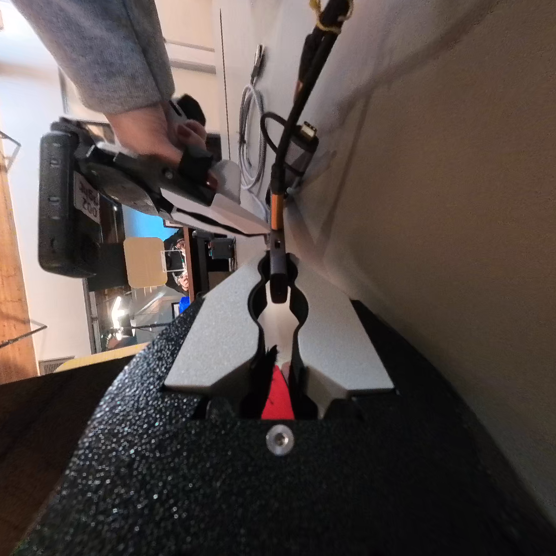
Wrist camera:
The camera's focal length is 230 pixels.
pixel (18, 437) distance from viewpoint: 40.0 centimeters
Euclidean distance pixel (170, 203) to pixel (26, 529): 53.3 centimeters
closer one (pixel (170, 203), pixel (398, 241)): pixel (398, 241)
